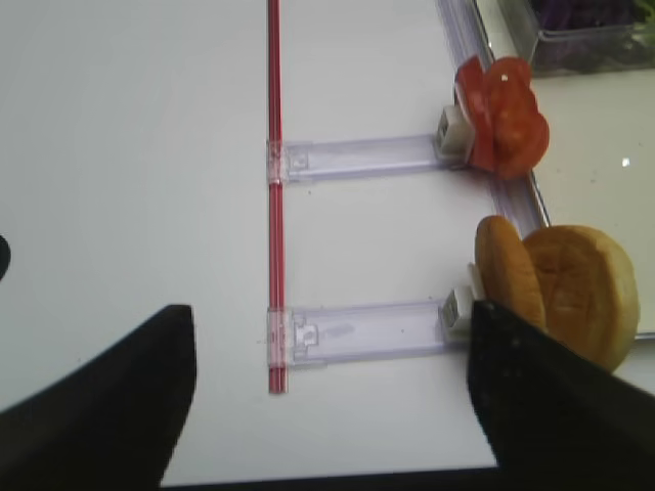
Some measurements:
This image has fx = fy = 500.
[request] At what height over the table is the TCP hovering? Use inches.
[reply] To bring its tips level with the table, the hand must descend 8.0 in.
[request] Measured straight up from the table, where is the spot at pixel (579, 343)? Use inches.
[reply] The spot at pixel (579, 343) is 2.1 in above the table.
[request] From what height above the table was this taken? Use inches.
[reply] The lens's height over the table is 12.6 in.
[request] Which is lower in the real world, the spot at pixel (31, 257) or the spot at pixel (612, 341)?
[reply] The one that's lower is the spot at pixel (31, 257).
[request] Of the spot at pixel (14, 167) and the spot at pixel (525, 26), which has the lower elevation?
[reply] The one that's lower is the spot at pixel (14, 167).
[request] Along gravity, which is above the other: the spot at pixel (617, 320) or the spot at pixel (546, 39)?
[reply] Of the spot at pixel (617, 320) and the spot at pixel (546, 39), the spot at pixel (617, 320) is higher.
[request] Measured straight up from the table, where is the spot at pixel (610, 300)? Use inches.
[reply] Measured up from the table, the spot at pixel (610, 300) is at 3.1 in.
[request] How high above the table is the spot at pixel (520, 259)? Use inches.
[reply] Measured up from the table, the spot at pixel (520, 259) is at 3.8 in.
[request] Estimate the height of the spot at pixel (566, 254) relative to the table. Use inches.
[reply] Measured up from the table, the spot at pixel (566, 254) is at 2.5 in.
